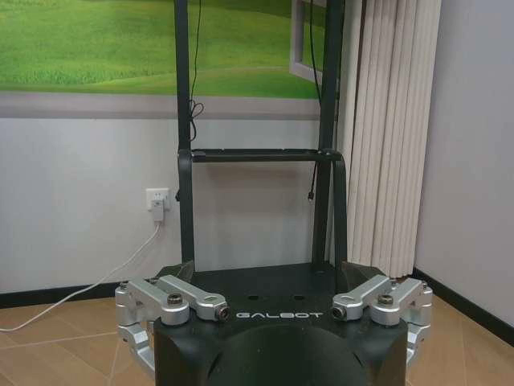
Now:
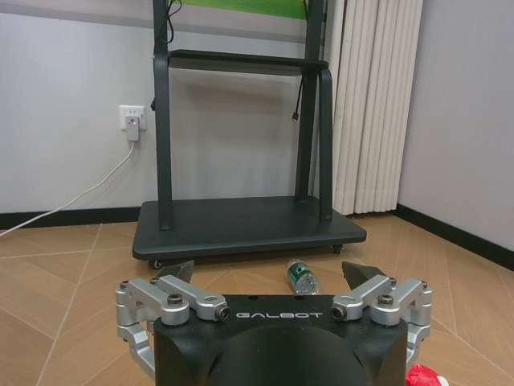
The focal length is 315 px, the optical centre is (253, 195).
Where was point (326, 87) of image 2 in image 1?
[339, 174]
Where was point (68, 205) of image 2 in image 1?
[100, 280]
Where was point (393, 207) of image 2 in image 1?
[410, 272]
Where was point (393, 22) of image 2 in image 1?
[403, 102]
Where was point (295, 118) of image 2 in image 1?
[310, 198]
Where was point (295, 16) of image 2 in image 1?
[309, 97]
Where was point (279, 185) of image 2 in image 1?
[296, 255]
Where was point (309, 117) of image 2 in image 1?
[324, 194]
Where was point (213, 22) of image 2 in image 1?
[231, 109]
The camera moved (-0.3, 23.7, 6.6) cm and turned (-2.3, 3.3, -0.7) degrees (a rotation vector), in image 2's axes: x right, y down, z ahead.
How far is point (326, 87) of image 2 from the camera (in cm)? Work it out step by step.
In image 1: (339, 174)
Lens distortion: small
Corrected for the turn = (339, 174) rotated by (2.3, -3.3, 0.7) degrees = (320, 163)
Parallax in y = 163 - 87 = 76 px
Pixels from centre = 163 - 195 = -32 px
Depth = (focal length × move down - pixels from centre × move ahead) / parallax = (315 × 23.7 - (-32) × 6.6) / 76 = (7465.5 - (-211.2)) / 76 = 7676.7 / 76 = 101.0 cm
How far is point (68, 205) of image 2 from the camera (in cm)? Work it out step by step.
In image 1: (100, 280)
Lens distortion: small
Corrected for the turn = (100, 280) rotated by (2.3, -3.3, 0.7) degrees = (78, 267)
Parallax in y = 267 - 205 = 62 px
Pixels from centre = 267 - 195 = 72 px
Depth = (focal length × move down - pixels from centre × move ahead) / parallax = (315 × 23.7 - 72 × 6.6) / 62 = (7465.5 - 475.2) / 62 = 6990.3 / 62 = 112.7 cm
